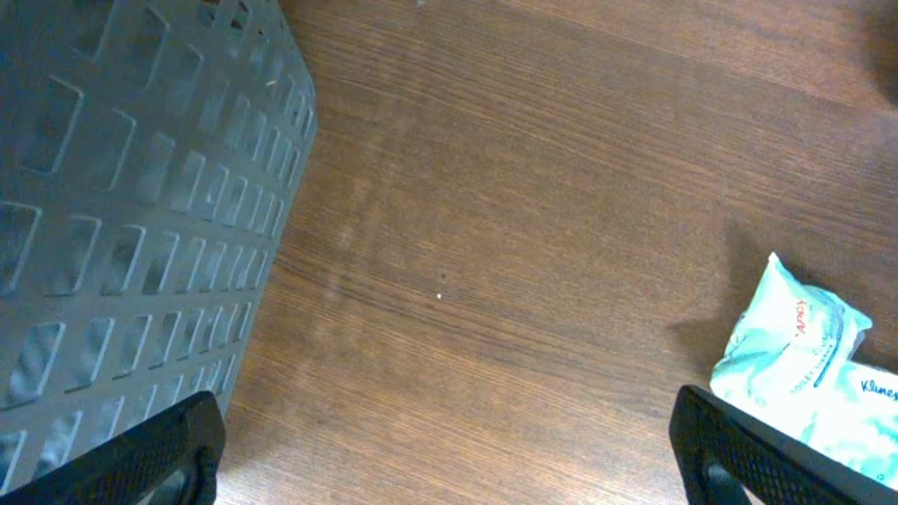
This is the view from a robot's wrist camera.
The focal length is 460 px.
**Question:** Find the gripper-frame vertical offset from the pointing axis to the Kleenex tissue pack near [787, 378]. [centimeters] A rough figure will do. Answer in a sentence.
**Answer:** In the gripper's frame, the vertical correction needed to align with the Kleenex tissue pack near [787, 378] is 13 cm down.

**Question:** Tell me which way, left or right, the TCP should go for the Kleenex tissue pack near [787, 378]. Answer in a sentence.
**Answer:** Compared with the jaws, the Kleenex tissue pack near [787, 378] is off to the right.

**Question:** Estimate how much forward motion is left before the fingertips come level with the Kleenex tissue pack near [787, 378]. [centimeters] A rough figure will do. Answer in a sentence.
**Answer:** The Kleenex tissue pack near [787, 378] lies ahead of the gripper tips, along the gripper axis, by 16 cm.

